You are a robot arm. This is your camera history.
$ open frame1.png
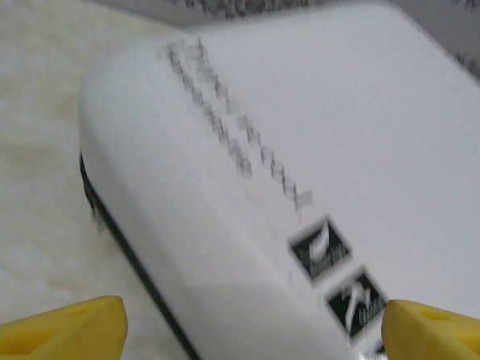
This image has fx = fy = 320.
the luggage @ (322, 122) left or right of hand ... right
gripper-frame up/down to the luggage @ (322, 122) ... up by 0.031 m
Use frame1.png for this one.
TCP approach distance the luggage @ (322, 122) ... 0.111 m
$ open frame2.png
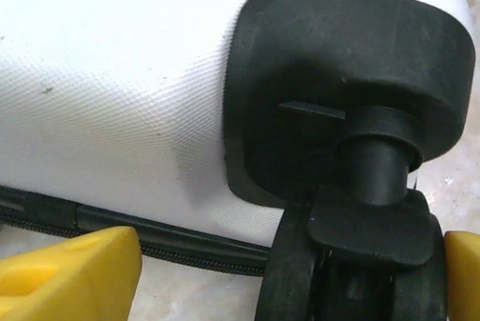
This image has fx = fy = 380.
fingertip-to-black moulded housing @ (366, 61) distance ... 0.051 m
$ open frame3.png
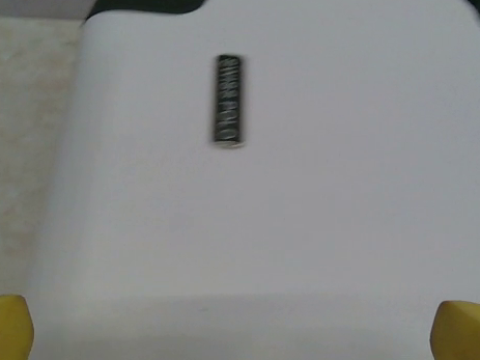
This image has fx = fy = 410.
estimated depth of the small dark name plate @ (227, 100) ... 0.202 m
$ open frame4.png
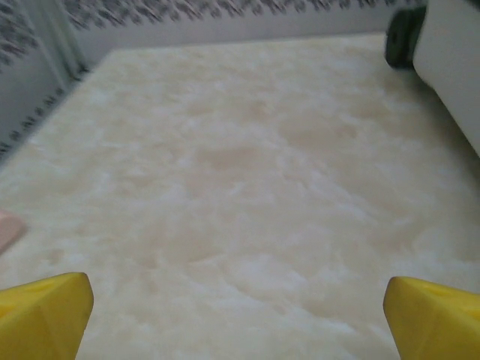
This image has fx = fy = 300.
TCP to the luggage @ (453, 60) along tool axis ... 0.171 m
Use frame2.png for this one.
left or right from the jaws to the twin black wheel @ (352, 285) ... right
